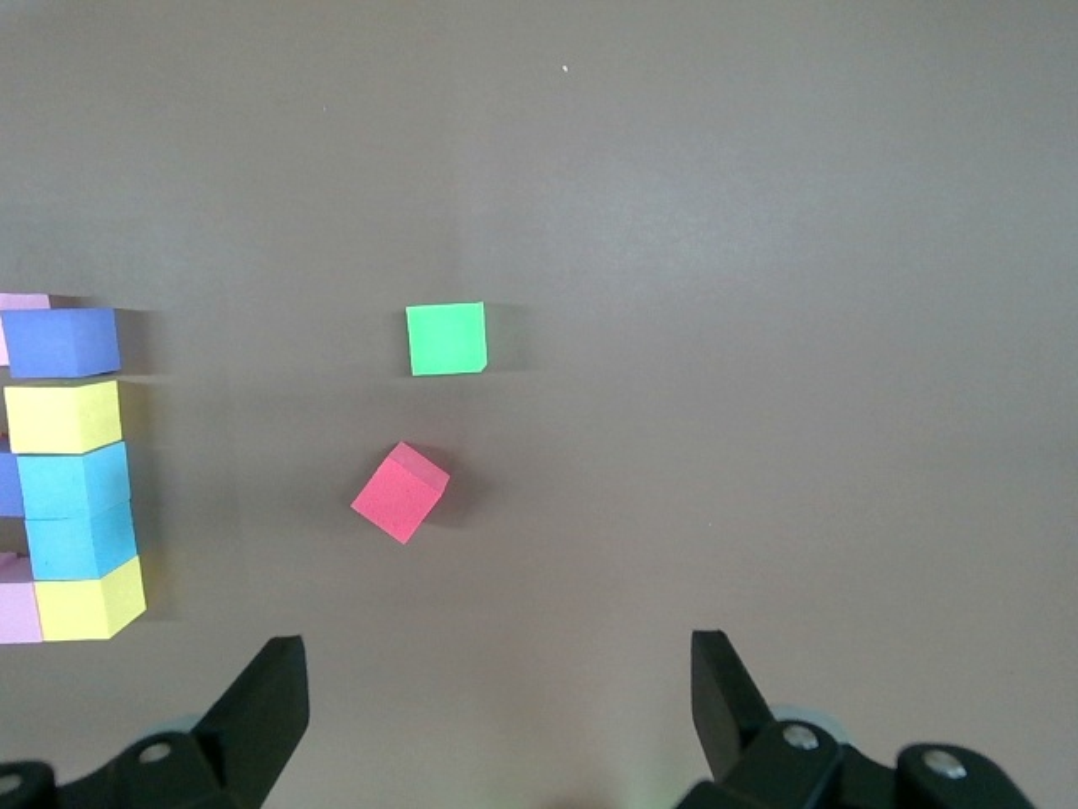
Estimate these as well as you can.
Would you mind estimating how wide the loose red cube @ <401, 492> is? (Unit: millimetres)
Approximately 60 mm.

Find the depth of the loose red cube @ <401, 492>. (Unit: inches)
Maybe 23.0 in.

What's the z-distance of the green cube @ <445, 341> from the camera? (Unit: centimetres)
Maybe 56.5 cm.

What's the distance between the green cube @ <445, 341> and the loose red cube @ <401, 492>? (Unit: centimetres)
Best guess: 14.2 cm.

